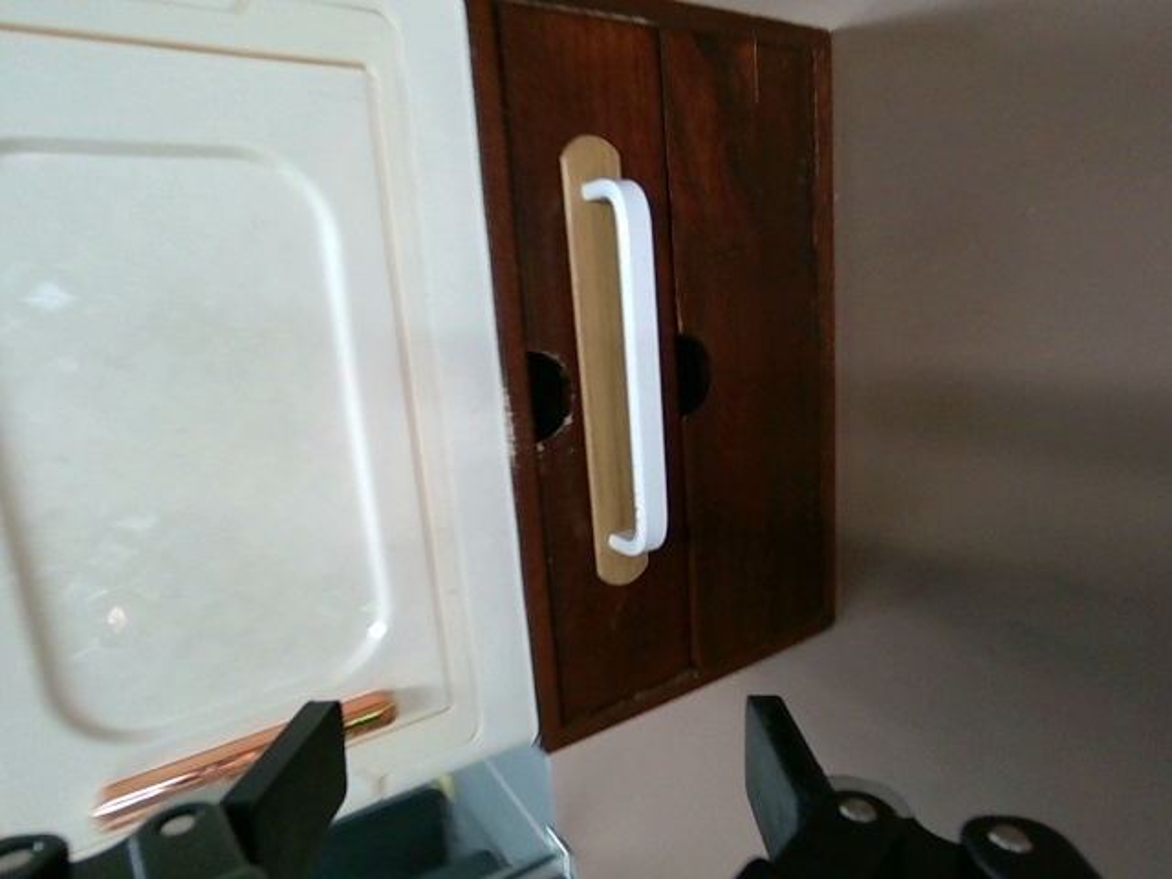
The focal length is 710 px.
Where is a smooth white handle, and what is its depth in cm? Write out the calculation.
Pixel: (632, 215)
Edges: (615, 180), (642, 553)
Size in the image = √((642 - 615)² + (553 - 180)²) = 374 px
True size ≈ 16.0 cm
Depth = focal length · true size / size in the image = 710 · 16.0 / 374 = 30.4 cm
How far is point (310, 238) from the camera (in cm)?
26.0
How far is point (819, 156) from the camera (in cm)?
37.7
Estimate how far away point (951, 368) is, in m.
0.35
